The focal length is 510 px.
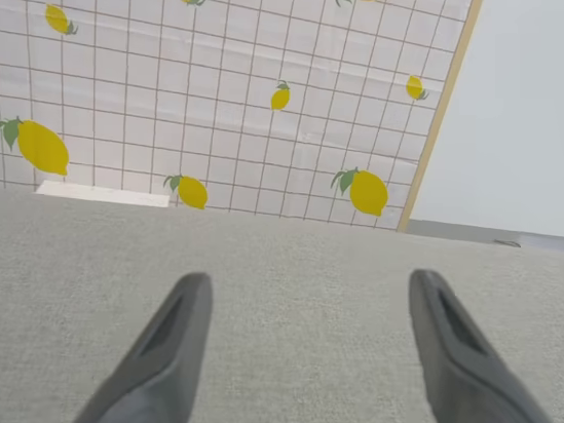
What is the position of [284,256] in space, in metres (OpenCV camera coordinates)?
(0.001, 0.033, 0.370)

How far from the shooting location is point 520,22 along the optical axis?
1037 millimetres

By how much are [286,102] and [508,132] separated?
0.567 m

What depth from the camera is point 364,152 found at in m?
0.950

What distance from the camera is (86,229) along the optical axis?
14.04 inches

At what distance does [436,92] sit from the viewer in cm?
91.7

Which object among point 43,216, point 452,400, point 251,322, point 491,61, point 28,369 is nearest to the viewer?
point 452,400

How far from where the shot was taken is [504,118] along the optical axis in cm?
112.8

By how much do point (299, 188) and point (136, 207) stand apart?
575 millimetres

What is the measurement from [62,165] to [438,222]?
84.6 centimetres

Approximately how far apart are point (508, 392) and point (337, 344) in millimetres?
215

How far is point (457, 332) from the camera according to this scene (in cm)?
8.8

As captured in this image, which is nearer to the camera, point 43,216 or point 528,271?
point 43,216

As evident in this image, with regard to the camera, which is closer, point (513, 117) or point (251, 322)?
point (251, 322)

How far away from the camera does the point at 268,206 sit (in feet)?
3.179

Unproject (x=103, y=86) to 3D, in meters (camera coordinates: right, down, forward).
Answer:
(-0.293, -0.204, 0.840)

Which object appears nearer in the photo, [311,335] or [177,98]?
[311,335]

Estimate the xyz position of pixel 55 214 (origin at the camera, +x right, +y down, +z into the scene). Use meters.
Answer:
(-0.167, 0.002, 0.372)

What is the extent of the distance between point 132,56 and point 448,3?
528mm

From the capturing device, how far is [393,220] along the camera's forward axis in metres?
1.012

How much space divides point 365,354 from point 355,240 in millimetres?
157

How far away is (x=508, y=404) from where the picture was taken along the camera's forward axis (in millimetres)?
70

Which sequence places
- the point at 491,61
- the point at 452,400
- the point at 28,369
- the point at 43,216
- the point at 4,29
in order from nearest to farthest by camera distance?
the point at 452,400, the point at 28,369, the point at 43,216, the point at 4,29, the point at 491,61
